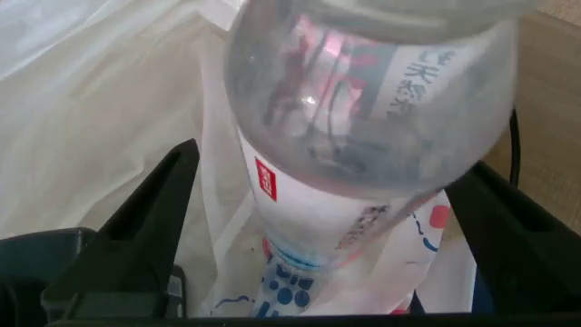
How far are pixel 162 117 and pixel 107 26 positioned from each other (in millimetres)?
66

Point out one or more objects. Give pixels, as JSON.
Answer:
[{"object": "clear bottle", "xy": [364, 118]}]

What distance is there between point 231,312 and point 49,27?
0.191 metres

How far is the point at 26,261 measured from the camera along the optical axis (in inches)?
3.55

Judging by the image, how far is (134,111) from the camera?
21.6 cm

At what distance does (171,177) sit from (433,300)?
0.140 metres

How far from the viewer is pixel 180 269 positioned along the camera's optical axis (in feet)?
0.552

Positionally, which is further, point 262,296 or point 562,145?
point 562,145

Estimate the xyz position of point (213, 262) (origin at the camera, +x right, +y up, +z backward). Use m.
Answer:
(-0.044, -0.058, -0.172)

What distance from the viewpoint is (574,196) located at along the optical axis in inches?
7.74

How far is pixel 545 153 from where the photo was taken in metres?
0.212

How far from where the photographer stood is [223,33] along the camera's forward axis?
24.3cm

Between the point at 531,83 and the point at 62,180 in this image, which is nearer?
the point at 62,180

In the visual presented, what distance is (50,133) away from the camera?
18.3 centimetres

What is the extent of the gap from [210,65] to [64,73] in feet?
0.322

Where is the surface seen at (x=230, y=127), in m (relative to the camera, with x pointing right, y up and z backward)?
(-0.042, 0.025, -0.213)

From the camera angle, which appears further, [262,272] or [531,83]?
[531,83]

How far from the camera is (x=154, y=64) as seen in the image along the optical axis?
0.221 metres
